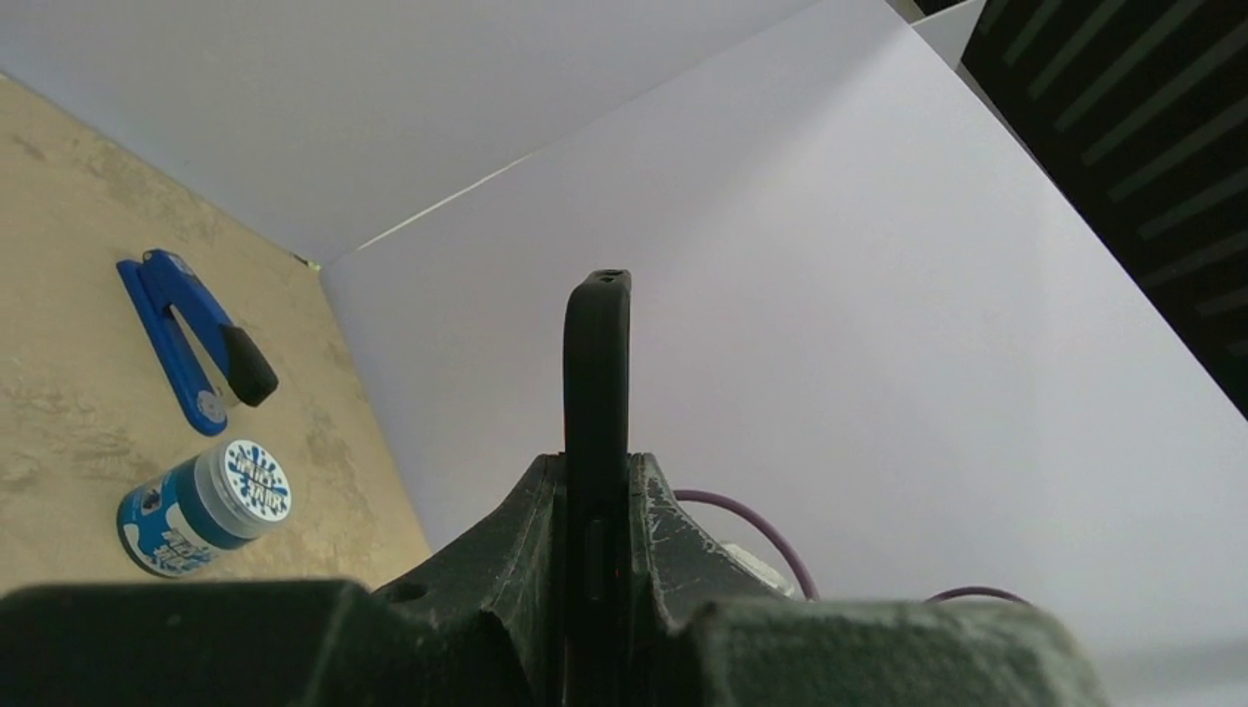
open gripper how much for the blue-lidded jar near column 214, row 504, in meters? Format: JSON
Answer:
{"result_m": 0.058}
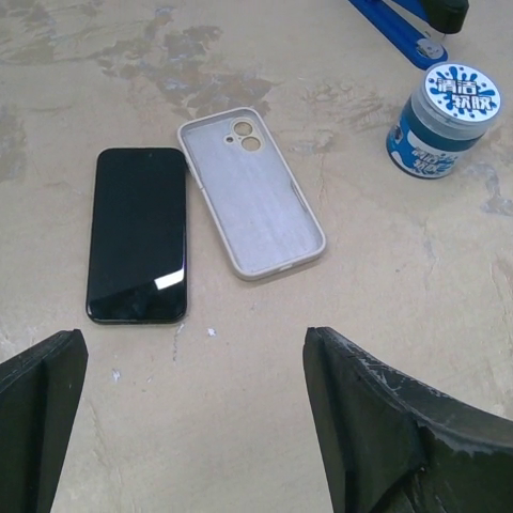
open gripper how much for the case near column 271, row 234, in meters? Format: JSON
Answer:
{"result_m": 0.076}
